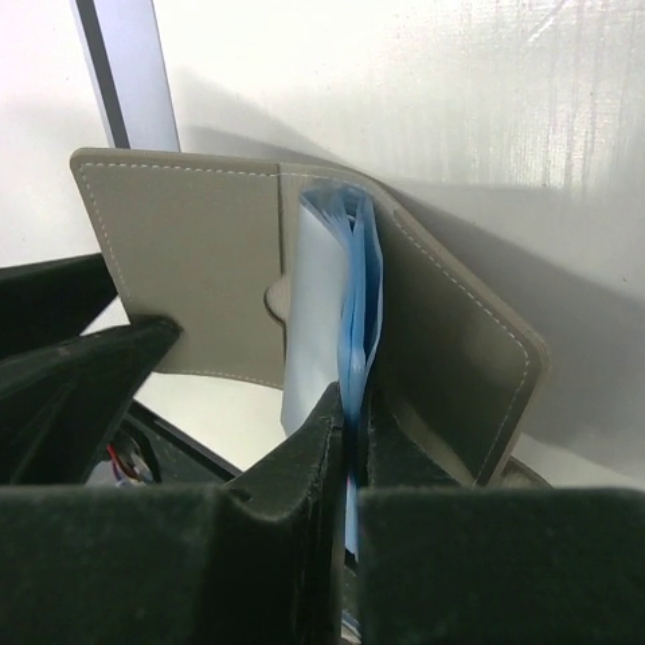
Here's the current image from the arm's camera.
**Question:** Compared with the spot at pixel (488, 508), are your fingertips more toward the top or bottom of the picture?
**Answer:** top

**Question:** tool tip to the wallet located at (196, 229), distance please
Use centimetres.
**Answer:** 7.0

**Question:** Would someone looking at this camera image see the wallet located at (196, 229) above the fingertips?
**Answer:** yes

